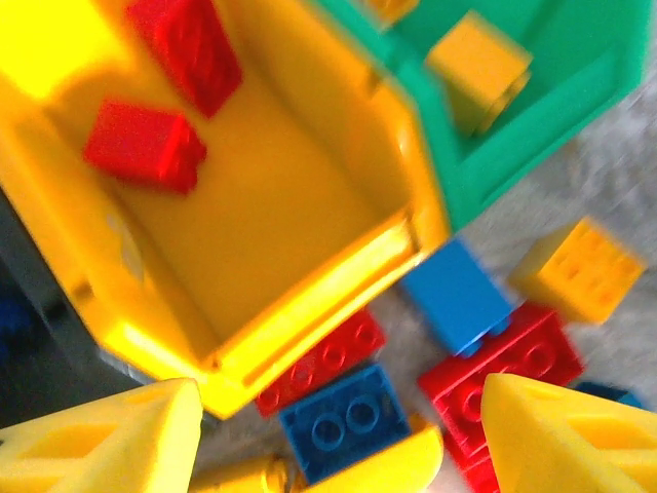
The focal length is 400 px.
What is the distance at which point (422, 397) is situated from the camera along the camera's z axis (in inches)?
7.48

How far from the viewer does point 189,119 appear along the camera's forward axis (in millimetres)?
214

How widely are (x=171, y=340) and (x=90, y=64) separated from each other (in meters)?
0.14

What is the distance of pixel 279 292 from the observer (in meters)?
0.20

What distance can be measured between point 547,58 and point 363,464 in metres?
0.22

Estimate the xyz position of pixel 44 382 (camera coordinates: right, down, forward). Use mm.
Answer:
(-138, 65, 190)

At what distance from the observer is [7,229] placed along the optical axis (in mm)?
126

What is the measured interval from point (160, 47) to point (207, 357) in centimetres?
12.4

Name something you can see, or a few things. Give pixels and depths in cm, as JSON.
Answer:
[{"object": "green bin", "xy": [534, 144], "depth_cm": 17.5}, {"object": "blue brick", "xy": [344, 421], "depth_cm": 17.0}, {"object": "yellow bin", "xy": [257, 235], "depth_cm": 20.2}]

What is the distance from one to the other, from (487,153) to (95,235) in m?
0.15

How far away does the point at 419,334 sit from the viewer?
19.6 centimetres

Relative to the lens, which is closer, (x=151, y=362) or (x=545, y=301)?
(x=151, y=362)

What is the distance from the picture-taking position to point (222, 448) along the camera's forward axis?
7.34 inches

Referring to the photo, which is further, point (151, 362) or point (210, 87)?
point (210, 87)

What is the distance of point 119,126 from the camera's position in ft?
0.60

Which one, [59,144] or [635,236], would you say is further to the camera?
[635,236]

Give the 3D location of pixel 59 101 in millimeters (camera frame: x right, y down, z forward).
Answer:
(-130, -69, 189)

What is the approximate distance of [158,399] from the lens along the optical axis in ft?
0.26
